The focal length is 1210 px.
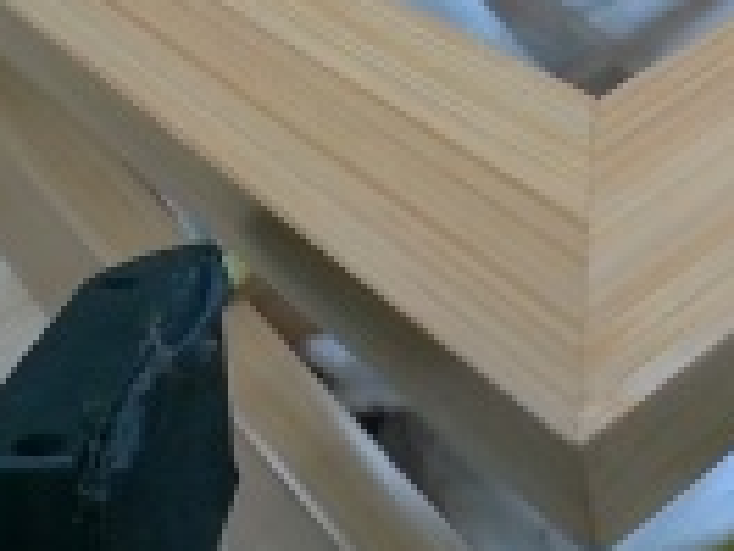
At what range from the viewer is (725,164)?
90mm

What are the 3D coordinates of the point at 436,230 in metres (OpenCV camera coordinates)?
(0.005, -0.003, 0.092)

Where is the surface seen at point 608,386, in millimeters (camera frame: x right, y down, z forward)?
(16, 7, 78)

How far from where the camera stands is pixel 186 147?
10.5cm

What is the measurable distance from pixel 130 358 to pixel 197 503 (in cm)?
1.4

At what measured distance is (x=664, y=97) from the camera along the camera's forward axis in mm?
97

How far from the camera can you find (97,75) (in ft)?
0.390

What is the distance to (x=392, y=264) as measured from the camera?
0.295 ft

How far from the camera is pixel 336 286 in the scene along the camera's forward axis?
0.094 metres

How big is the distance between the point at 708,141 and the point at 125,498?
1.99 inches

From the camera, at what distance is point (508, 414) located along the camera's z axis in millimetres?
81

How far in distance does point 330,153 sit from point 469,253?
0.057 ft

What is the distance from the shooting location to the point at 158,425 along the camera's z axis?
0.086m

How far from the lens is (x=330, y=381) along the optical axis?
6.00 inches

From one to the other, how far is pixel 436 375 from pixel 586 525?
1.5 centimetres

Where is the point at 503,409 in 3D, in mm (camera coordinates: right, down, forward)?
(9, 9, 81)

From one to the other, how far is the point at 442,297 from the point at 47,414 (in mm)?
28
